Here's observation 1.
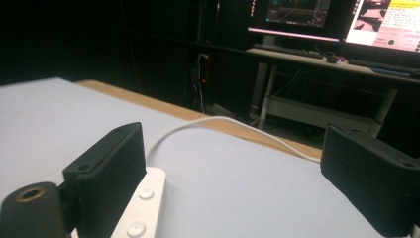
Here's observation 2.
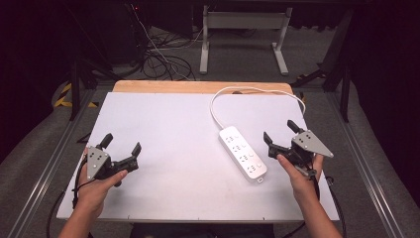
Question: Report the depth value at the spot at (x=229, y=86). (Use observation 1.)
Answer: I'd say 2.176 m.

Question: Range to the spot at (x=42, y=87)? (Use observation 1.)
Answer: It's 0.543 m away.

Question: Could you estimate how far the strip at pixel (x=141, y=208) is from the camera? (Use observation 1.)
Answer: Roughly 0.208 m from the viewpoint.

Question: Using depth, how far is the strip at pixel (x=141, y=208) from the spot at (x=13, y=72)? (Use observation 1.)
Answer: approx 1.040 m

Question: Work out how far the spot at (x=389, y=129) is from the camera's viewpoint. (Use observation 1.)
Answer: It's roughly 1.799 m from the lens.

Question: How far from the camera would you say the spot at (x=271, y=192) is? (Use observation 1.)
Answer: Estimated at 0.295 m.

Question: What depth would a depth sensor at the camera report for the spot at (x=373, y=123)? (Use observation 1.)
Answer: It's 1.516 m away.

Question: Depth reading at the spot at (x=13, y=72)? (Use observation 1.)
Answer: 0.881 m from the camera.

